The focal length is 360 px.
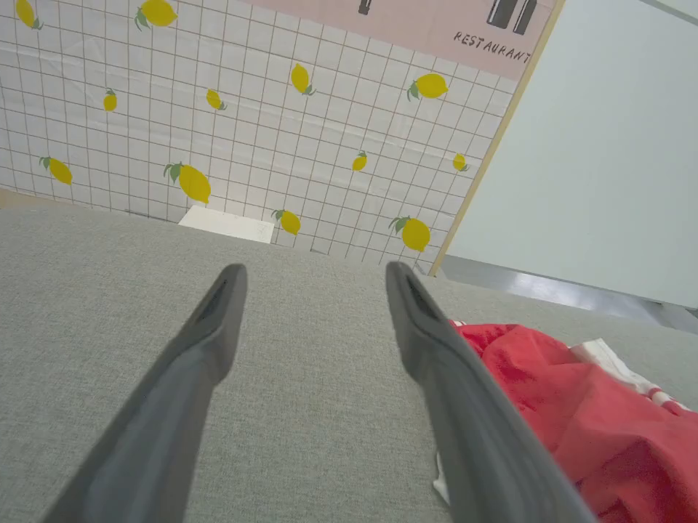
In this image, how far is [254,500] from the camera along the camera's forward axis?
0.585 ft

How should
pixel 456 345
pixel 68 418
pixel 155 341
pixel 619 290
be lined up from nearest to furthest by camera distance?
pixel 456 345 → pixel 68 418 → pixel 155 341 → pixel 619 290

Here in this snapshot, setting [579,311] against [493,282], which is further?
[493,282]

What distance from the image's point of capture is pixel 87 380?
19.9 cm

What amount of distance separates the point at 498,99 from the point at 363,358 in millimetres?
756

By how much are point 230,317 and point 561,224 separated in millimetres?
1340

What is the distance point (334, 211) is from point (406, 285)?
83.4cm

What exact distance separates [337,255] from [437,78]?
48.6 cm

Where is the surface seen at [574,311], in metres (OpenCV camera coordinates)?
(0.295, 0.066, 0.503)

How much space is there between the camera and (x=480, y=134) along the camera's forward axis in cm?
85.0

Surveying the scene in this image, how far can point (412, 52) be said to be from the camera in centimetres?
74.4

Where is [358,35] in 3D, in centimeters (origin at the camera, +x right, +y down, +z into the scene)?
(2.0, -46.6, 71.4)

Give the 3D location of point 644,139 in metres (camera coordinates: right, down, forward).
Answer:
(0.851, -0.353, 1.091)

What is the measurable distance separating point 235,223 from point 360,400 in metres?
0.715

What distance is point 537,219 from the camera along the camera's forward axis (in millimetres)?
1196

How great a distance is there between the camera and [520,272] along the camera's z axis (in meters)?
1.310

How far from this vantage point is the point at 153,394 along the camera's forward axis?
61 millimetres

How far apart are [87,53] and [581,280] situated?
1.614m

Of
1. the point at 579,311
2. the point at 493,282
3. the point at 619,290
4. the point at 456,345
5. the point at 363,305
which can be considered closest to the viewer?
the point at 456,345

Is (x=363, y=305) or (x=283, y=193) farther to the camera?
(x=283, y=193)

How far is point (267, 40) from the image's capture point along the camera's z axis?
2.287 ft

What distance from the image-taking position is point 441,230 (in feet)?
3.192

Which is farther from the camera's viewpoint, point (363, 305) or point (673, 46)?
point (673, 46)
